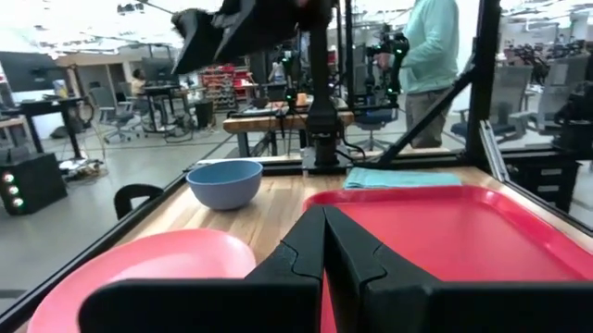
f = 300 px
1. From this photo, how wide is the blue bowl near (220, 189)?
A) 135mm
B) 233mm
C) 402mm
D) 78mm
A) 135mm
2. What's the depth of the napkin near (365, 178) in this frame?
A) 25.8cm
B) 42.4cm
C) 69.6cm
C) 69.6cm
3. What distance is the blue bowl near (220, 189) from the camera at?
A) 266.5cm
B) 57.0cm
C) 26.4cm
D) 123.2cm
B) 57.0cm
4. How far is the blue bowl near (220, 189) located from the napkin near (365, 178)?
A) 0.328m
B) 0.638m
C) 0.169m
A) 0.328m
